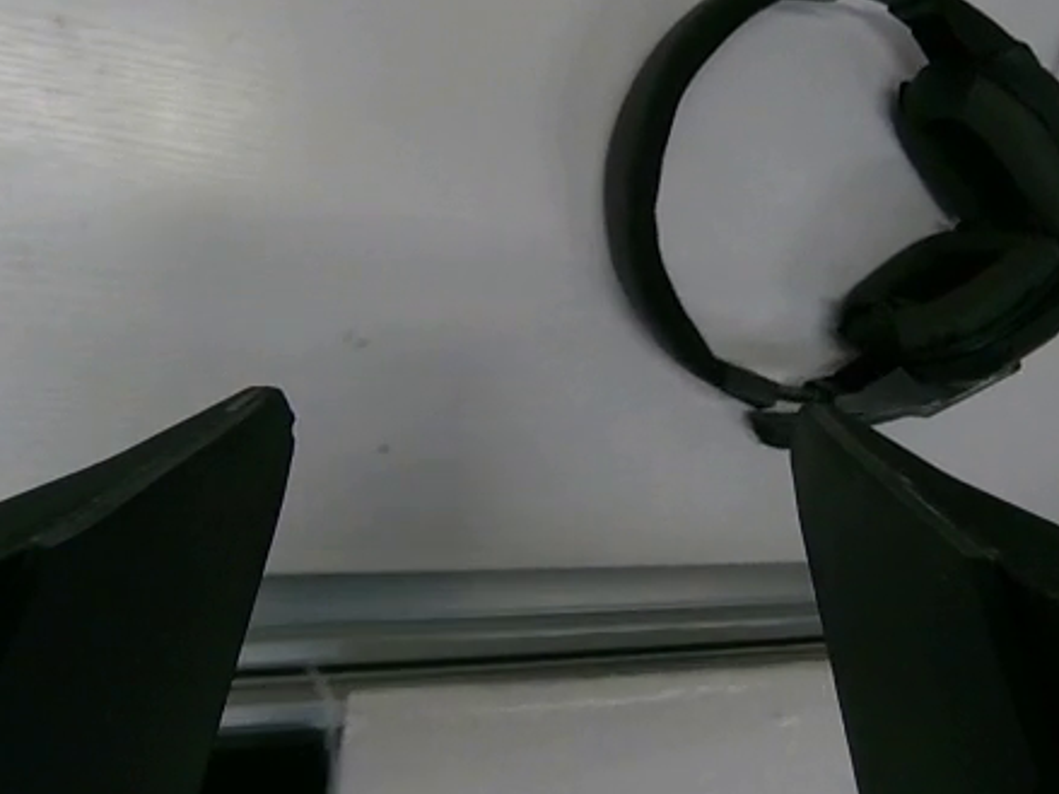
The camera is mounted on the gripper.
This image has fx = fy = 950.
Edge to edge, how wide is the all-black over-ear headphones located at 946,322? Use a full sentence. The breadth of the all-black over-ear headphones located at 946,322 is about 0.182 m.
